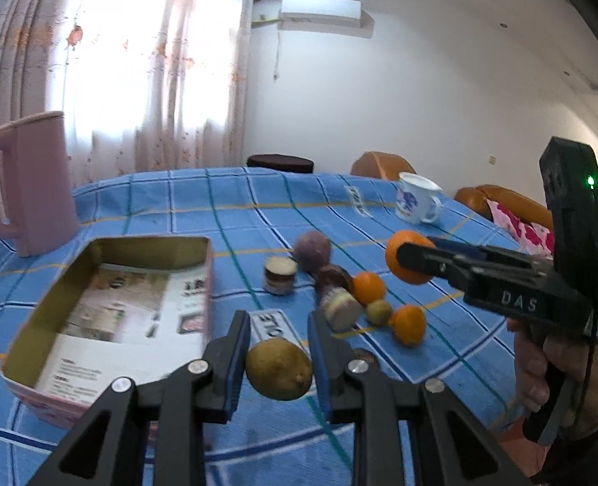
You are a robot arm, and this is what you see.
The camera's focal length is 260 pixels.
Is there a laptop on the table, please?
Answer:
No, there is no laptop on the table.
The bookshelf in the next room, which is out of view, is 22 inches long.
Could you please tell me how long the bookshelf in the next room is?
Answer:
The bookshelf in the next room is 22 inches long.
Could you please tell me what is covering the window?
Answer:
A pale patterned curtain is covering the window.
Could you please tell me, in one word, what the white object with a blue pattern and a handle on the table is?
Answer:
Mug
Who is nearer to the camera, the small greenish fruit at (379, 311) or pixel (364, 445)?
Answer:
pixel (364, 445)
